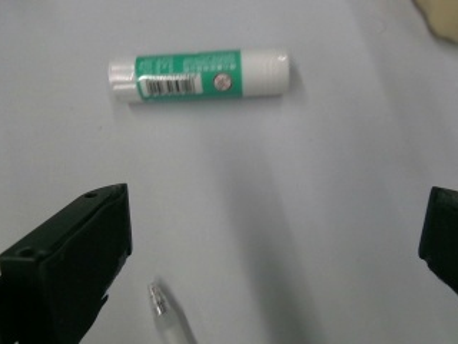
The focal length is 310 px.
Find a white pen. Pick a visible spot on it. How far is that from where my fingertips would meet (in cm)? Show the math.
Where the fingertips would meet: at (267, 190), depth ≈ 11.2 cm
White pen: at (168, 321), depth ≈ 16.3 cm
Forward = object depth − fingertip depth = 16.3 − 11.2 = 5.1 cm
Right of the fingertips ≈ -4.8 cm
Down from the fingertips ≈ 7.2 cm
Distance = √(forward² + right² + down²) = √(5.1² + (-4.8)² + 7.2²) = 10.0 cm
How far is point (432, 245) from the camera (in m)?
0.08
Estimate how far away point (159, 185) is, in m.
0.18
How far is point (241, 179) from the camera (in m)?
0.18
